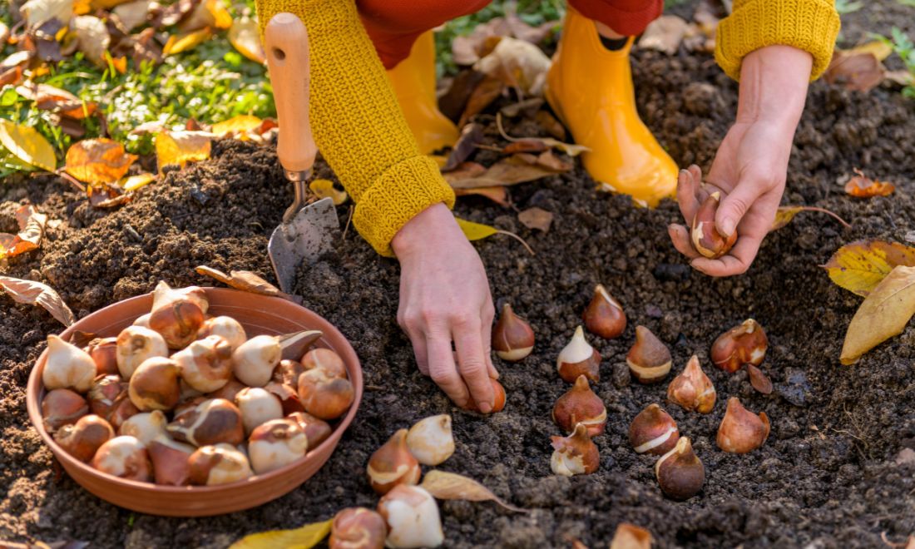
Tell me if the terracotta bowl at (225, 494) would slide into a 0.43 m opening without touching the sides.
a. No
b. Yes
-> b. Yes
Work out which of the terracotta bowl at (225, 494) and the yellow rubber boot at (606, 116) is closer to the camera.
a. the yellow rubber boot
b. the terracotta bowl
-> b. the terracotta bowl
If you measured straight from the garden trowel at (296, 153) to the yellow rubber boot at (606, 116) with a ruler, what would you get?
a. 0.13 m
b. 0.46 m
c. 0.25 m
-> b. 0.46 m
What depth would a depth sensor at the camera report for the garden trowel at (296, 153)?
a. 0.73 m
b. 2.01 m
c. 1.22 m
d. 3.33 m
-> c. 1.22 m
